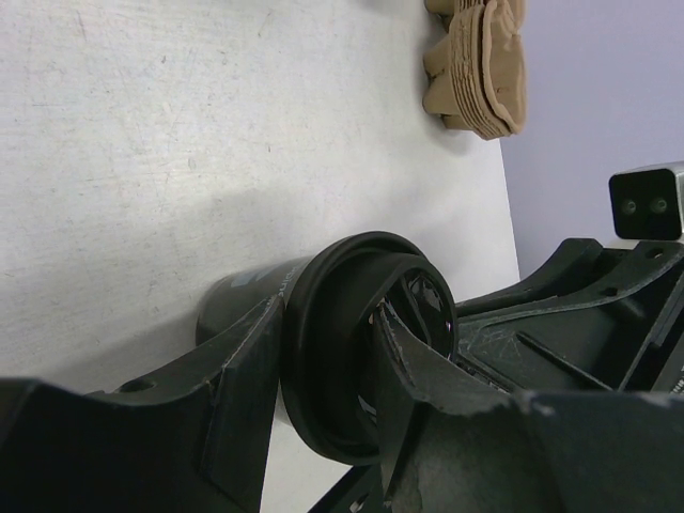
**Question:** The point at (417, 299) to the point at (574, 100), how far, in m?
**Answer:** 0.514

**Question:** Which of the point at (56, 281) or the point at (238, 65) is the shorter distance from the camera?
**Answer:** point at (56, 281)

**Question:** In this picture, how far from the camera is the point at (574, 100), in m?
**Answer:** 0.542

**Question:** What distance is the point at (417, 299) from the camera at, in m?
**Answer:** 0.169

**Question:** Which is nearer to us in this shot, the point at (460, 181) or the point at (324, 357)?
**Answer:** point at (324, 357)

